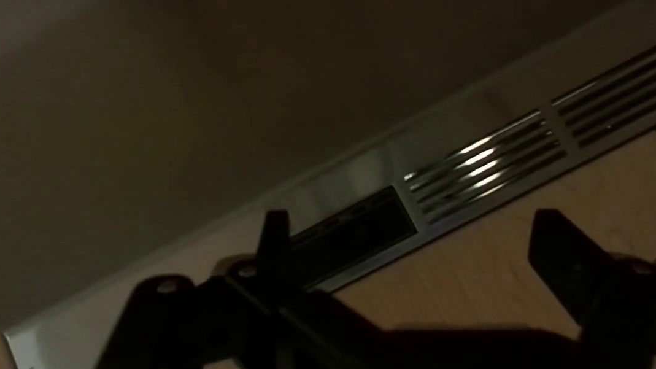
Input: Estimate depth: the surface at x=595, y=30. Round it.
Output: 0.26 metres
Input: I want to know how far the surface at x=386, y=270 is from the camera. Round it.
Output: 0.25 metres
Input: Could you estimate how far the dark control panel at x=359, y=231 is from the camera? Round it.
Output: 0.25 metres
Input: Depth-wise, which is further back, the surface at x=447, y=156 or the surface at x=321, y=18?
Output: The surface at x=447, y=156
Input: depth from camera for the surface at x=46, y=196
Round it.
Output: 0.21 metres
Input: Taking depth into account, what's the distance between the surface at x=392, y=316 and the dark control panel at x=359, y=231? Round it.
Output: 0.05 metres
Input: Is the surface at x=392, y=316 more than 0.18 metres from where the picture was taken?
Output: Yes
